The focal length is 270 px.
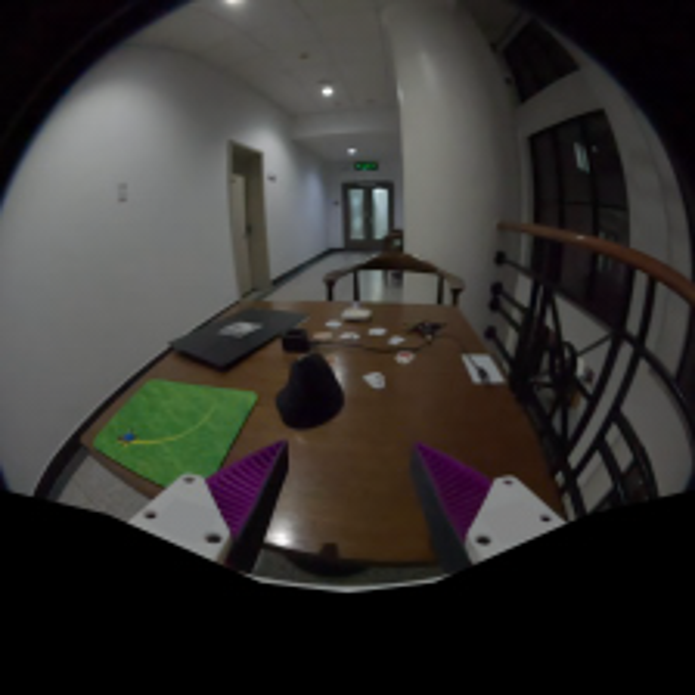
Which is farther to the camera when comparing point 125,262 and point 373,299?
point 373,299

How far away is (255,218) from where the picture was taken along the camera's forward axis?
327.8 centimetres

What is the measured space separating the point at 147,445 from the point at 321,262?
18.749ft

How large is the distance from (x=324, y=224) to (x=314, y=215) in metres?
0.746

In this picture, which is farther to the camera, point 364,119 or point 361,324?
point 364,119

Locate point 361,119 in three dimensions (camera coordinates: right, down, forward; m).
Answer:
(0.223, -3.770, 3.294)

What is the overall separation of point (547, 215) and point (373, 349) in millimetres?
5424

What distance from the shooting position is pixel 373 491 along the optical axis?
25.3cm

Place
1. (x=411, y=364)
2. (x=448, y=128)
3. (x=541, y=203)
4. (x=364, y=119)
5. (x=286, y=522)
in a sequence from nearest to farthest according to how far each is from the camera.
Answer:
(x=286, y=522)
(x=411, y=364)
(x=448, y=128)
(x=364, y=119)
(x=541, y=203)

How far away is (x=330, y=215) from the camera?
6222 mm

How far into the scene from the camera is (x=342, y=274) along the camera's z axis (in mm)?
1239

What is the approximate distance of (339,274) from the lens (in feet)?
3.979

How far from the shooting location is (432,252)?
5.118ft

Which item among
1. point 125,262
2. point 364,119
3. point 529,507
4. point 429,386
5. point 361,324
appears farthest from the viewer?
point 364,119

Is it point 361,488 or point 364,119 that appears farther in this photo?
point 364,119

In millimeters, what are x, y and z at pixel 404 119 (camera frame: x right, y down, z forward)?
(384, -1535, 1306)

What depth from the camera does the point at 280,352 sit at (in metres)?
0.545

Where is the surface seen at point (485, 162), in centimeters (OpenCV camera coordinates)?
(77.4, -103.4, 110.8)

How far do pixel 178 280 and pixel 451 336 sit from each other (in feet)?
7.446

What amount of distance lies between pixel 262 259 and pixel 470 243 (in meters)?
2.956

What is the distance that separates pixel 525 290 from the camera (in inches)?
132.75

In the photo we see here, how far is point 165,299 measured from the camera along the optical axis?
73.36 inches

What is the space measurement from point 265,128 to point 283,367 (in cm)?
388.5
